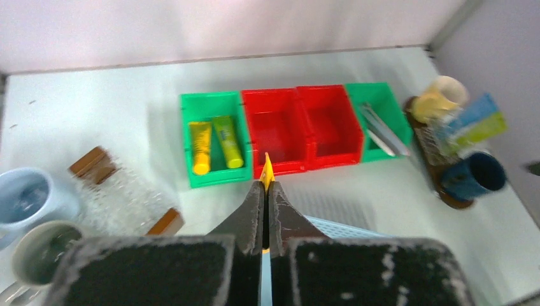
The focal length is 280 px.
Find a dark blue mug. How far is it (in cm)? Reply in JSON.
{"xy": [473, 185], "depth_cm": 54.6}
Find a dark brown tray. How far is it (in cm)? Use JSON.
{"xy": [435, 170], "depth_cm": 63.6}
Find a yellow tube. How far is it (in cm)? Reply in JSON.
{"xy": [221, 121], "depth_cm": 60.4}
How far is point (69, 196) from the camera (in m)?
0.451
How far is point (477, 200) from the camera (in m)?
0.657
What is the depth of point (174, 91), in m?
0.637
